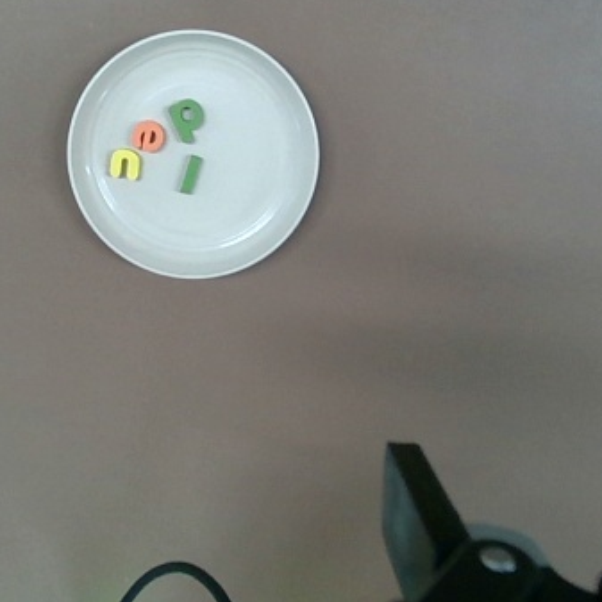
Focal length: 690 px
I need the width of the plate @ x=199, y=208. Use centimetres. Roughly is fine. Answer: I'd estimate 20 centimetres.
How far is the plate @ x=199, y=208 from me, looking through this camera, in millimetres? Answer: Roughly 574 millimetres.
